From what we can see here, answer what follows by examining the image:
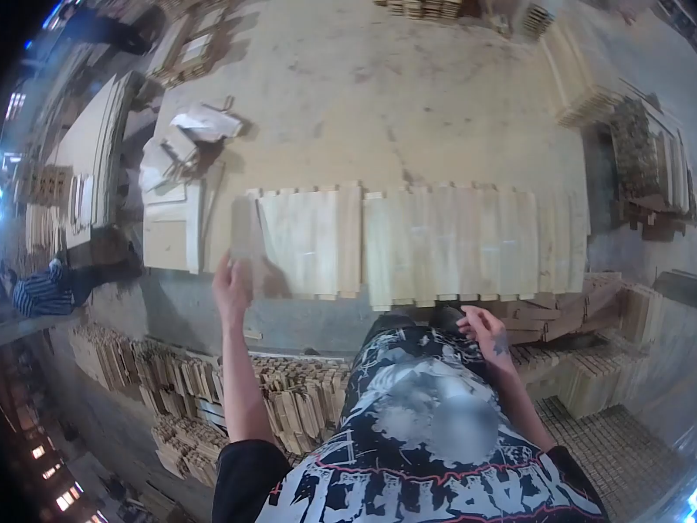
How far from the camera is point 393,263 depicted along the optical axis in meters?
0.529

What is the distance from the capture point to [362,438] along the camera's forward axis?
24.7 cm

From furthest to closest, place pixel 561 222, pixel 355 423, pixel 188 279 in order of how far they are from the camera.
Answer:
pixel 188 279
pixel 561 222
pixel 355 423

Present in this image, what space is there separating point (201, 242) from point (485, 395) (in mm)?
693

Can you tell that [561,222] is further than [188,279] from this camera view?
No

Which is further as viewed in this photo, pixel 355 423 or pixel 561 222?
pixel 561 222

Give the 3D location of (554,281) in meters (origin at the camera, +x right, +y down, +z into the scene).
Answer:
(0.454, 0.044, 0.463)

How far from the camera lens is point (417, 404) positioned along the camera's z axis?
0.294m

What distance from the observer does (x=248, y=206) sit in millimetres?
563

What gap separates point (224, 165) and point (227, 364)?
465 millimetres

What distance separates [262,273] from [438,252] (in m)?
0.388

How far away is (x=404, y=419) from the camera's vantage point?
0.274 m

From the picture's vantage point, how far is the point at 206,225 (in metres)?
0.615

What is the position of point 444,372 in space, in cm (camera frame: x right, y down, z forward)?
(13.3, 15.7, 33.8)

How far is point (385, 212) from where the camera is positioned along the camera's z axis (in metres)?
0.524

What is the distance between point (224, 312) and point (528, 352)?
1285mm

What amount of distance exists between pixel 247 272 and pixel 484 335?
1.606 feet

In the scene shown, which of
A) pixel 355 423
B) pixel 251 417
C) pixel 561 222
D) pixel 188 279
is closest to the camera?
pixel 355 423

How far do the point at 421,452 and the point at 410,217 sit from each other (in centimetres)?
41.4

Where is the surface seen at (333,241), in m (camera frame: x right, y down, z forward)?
(-0.032, -0.042, 0.555)

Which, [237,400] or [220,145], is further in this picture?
[220,145]

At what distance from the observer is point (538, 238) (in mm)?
465

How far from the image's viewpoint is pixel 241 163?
583 millimetres
